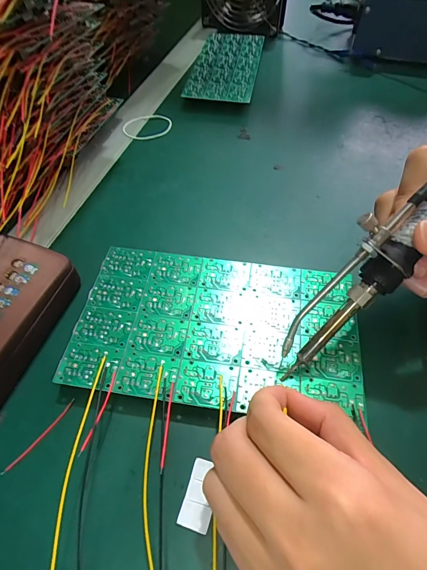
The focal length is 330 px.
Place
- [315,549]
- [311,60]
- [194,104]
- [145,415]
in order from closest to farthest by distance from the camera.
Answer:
[315,549] < [145,415] < [194,104] < [311,60]

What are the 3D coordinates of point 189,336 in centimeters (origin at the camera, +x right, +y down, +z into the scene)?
(-1.5, 3.2, 20.3)

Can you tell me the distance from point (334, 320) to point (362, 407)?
0.05 metres

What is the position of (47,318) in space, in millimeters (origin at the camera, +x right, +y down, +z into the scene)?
(-107, 22, 211)

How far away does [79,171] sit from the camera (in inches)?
12.22

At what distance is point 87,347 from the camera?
198 mm

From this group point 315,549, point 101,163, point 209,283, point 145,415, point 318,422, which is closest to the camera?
point 315,549

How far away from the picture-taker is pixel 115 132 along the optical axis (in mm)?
349

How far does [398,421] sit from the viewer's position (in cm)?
18.7

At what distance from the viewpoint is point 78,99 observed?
305 millimetres

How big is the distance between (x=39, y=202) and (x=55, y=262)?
0.330 feet

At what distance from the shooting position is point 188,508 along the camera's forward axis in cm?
16.4

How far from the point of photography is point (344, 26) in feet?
1.56

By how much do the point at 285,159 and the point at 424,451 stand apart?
0.864 ft

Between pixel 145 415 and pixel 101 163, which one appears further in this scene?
pixel 101 163

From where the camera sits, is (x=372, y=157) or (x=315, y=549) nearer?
(x=315, y=549)

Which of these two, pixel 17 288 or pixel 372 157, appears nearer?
pixel 17 288

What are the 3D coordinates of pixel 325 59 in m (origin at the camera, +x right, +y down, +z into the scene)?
(0.150, -0.303, 0.439)

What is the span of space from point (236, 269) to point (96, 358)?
108 mm

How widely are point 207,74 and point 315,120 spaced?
0.52m

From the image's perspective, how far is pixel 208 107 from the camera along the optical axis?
360 millimetres

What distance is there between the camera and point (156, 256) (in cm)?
23.7

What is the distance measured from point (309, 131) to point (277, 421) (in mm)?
316
